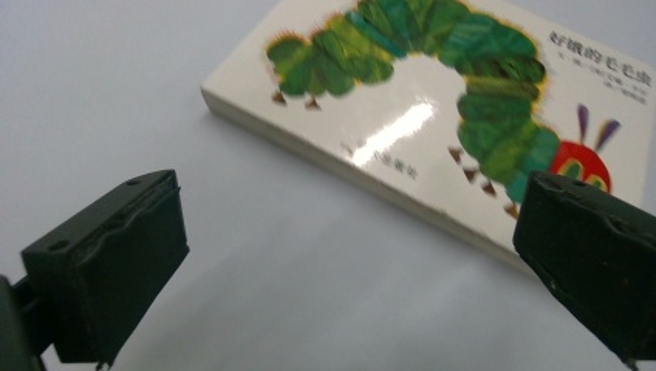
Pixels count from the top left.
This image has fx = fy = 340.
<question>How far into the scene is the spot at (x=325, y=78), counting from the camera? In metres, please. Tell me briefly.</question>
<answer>The spot at (x=325, y=78) lies at roughly 0.146m from the camera.</answer>
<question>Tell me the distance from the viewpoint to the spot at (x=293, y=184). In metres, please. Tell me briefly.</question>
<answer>Seen from the camera, the spot at (x=293, y=184) lies at a depth of 0.141m.</answer>
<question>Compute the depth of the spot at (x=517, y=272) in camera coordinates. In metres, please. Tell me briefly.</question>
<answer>Seen from the camera, the spot at (x=517, y=272) lies at a depth of 0.131m.</answer>
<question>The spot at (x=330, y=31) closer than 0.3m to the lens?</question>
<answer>yes</answer>
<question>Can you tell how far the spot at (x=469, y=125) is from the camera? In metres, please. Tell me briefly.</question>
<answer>The spot at (x=469, y=125) is at a depth of 0.141m.</answer>
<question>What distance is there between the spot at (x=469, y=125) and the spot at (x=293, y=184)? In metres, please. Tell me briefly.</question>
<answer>The 3D distance between the spot at (x=469, y=125) and the spot at (x=293, y=184) comes to 0.078m.</answer>
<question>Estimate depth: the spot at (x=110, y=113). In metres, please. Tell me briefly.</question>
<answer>From the viewpoint of this photo, the spot at (x=110, y=113) is 0.149m away.</answer>
